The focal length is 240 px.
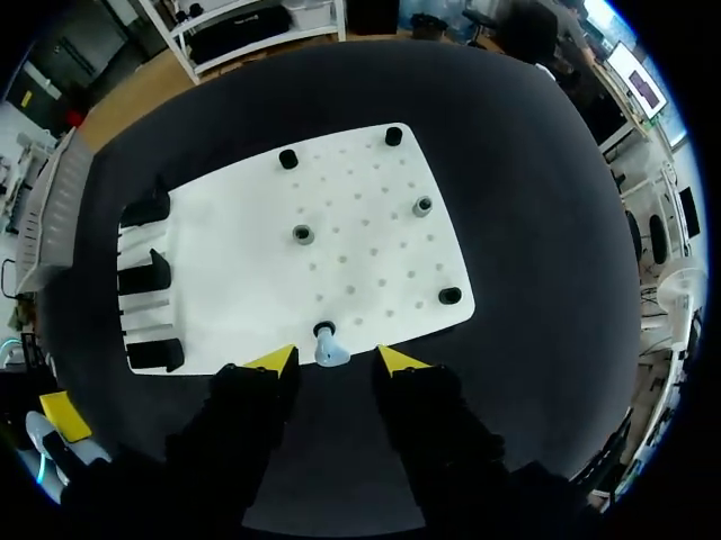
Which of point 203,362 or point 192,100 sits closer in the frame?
point 203,362

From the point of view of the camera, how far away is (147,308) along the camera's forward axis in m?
0.148

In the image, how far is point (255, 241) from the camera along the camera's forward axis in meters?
0.155

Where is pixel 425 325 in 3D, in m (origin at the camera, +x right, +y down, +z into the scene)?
(0.050, 0.040, 0.142)

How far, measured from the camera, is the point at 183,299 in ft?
0.488

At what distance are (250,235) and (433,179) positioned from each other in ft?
0.447

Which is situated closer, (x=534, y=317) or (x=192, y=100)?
(x=534, y=317)

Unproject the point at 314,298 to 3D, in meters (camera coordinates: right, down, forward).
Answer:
(-0.019, 0.022, 0.147)

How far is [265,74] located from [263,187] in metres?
0.165

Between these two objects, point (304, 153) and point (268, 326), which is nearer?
point (268, 326)

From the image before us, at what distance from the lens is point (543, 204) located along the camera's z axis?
6.23 inches

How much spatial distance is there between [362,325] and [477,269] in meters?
0.090

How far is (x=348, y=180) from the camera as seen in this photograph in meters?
0.160

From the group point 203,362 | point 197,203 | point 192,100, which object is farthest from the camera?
point 192,100

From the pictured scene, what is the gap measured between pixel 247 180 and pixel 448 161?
0.159 metres

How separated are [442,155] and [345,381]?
0.183 meters

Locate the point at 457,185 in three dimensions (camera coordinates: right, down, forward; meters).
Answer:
(0.086, -0.060, 0.162)

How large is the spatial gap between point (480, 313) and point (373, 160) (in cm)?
13.4

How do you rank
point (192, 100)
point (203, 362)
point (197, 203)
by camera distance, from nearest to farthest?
point (203, 362), point (197, 203), point (192, 100)

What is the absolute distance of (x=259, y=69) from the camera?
200 millimetres

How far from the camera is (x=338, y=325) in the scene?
0.471 feet

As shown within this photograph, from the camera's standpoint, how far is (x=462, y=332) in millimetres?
144

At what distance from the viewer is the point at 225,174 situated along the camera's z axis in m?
0.166
